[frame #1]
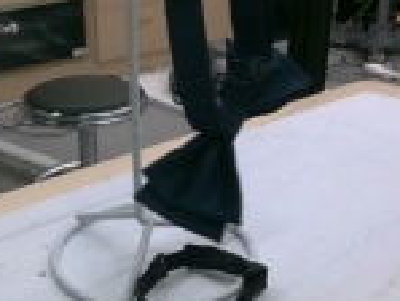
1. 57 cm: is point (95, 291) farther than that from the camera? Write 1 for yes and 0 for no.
0
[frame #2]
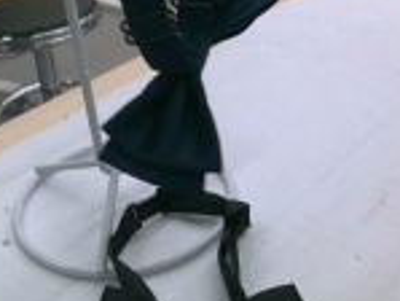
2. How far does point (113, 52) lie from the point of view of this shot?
217 cm
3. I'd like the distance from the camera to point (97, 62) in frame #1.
303 cm
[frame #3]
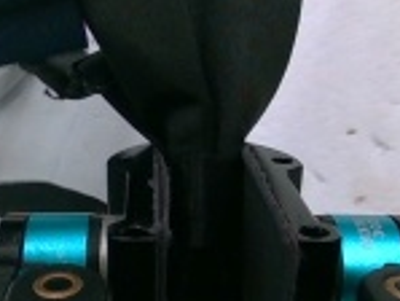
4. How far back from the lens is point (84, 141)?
18 cm
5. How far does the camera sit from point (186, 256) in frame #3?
8 cm
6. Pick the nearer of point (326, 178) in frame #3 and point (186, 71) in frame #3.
point (186, 71) in frame #3
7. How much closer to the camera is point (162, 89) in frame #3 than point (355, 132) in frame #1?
53 cm
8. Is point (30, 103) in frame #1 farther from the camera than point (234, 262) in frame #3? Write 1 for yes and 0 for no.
1
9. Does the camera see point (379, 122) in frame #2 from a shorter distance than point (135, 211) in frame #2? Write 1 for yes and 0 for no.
0
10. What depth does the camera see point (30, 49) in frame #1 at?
280 cm
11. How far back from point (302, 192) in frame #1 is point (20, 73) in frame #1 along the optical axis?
230 cm
